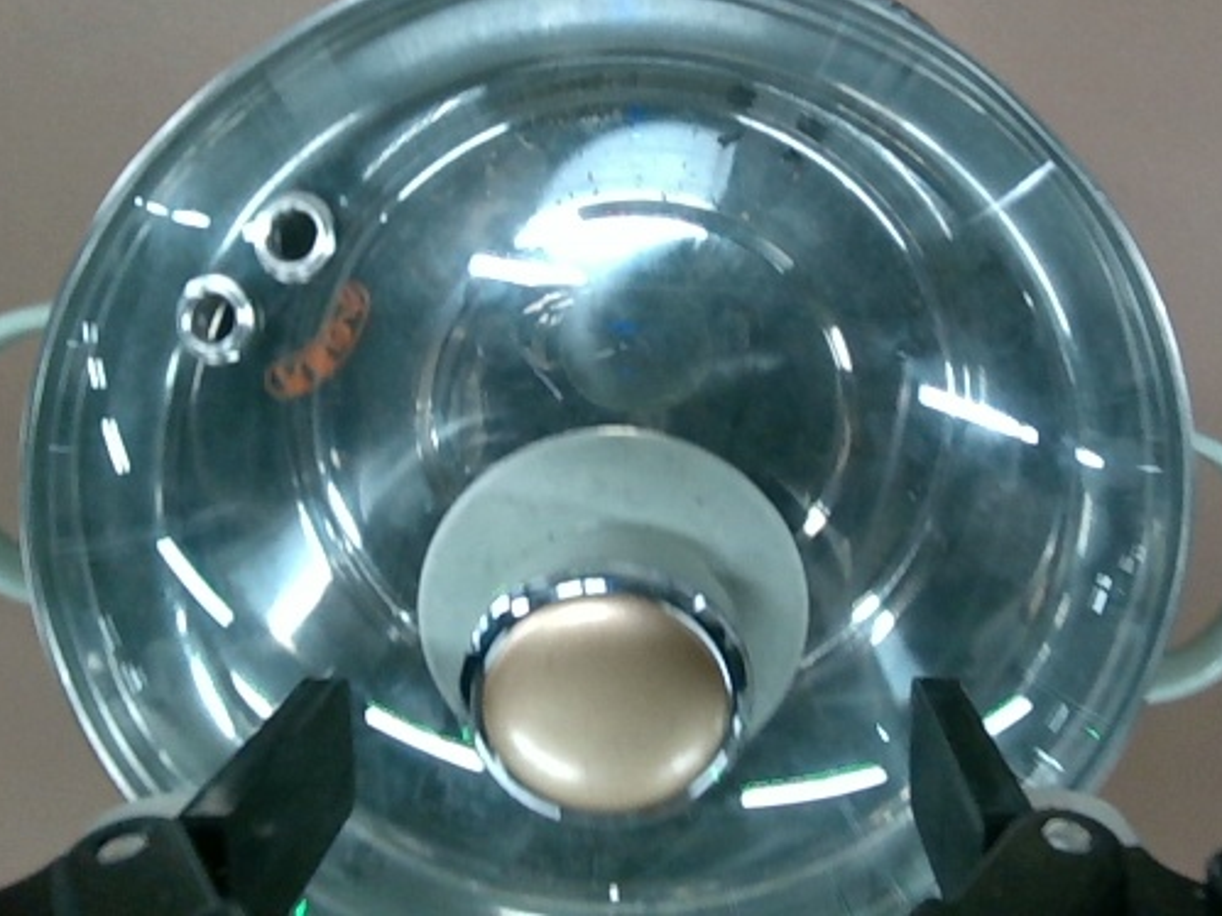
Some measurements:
<question>Before I pick it up, is the beige knob at (608, 704) wider than 2 centimetres? Reply YES or NO.</question>
<answer>YES</answer>
<question>Let me know the depth of the beige knob at (608, 704).</question>
<answer>Maybe 14.2 centimetres.</answer>
